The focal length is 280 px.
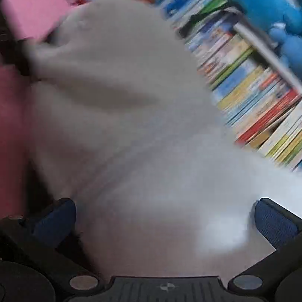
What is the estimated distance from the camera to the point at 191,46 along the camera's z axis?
0.55 meters

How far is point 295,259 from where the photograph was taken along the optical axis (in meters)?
0.06

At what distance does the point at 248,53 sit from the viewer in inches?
20.16

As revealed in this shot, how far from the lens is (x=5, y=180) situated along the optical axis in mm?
195

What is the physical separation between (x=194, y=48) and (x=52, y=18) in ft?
1.00

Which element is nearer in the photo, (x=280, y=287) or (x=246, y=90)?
(x=280, y=287)

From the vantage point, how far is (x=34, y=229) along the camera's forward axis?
8.6cm

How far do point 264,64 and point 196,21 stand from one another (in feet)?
0.54

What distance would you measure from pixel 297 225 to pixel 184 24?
530 millimetres

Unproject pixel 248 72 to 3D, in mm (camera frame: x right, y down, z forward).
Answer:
(192, -154, 517)

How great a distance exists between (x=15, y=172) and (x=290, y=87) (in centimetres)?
47.7

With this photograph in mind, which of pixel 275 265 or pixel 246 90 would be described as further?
pixel 246 90

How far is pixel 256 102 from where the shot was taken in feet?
1.67

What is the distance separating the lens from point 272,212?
0.11 m

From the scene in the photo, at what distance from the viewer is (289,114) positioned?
510 millimetres

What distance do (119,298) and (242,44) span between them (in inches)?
21.74

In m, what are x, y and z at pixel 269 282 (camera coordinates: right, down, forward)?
(0.027, 0.031, 0.056)

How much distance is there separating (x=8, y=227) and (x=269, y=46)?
0.54m

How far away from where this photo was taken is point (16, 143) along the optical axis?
0.23 meters

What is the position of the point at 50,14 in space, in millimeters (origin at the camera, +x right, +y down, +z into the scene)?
(-216, -285, 517)
